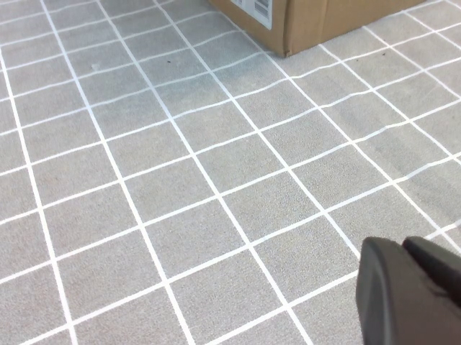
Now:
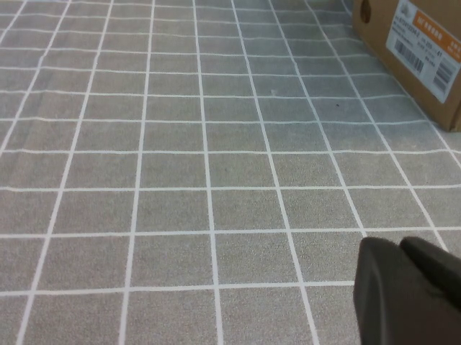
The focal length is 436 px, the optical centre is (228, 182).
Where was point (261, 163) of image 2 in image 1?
[97, 156]
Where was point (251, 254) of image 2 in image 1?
[103, 270]
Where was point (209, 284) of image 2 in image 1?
[61, 325]
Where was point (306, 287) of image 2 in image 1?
[171, 284]
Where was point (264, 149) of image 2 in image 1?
[97, 139]
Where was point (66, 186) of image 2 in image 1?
out of view
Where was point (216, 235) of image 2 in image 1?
[59, 262]
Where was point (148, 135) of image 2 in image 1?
out of view
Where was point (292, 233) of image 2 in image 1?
[146, 227]
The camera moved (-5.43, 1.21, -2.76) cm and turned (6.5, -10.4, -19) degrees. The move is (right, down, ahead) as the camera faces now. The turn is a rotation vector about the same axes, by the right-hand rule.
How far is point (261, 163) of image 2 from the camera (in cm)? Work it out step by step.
Same point in image 1: (97, 156)
Lens distortion: small
With the camera's turn undone = (97, 156) rotated by (-6.5, 10.4, 19) degrees = (186, 178)
Disparity in x = 186 − 261 = -75 px
Pixels from centre = 186 − 228 = -42 px
Depth = (focal length × move right − pixels from centre × move ahead) / disparity = (436 × (-5.43) − (-42) × (-2.76)) / (-75) = (-2367.48 − 115.92) / (-75) = -2483.4 / (-75) = 33.1 cm
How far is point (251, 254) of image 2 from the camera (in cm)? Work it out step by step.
Same point in image 1: (103, 270)
Lens distortion: small
With the camera's turn undone = (103, 270) rotated by (-6.5, 10.4, 19) degrees = (153, 285)
Disparity in x = 153 − 251 = -98 px
Pixels from centre = 153 − 228 = -75 px
Depth = (focal length × move right − pixels from centre × move ahead) / disparity = (436 × (-5.43) − (-75) × (-2.76)) / (-98) = (-2367.48 − 207) / (-98) = -2574.48 / (-98) = 26.3 cm
